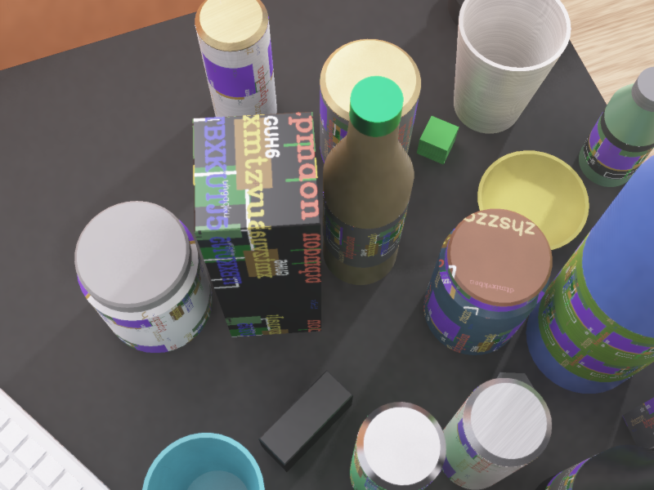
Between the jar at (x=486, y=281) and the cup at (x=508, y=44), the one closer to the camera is the jar.
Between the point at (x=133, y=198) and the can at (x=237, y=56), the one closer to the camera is the can at (x=237, y=56).
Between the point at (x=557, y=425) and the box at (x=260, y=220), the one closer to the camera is the box at (x=260, y=220).
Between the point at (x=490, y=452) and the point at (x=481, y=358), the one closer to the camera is the point at (x=490, y=452).
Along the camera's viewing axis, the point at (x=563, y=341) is 588 mm out.
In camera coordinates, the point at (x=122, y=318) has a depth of 575 mm.
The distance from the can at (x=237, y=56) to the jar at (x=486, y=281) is 239 mm.
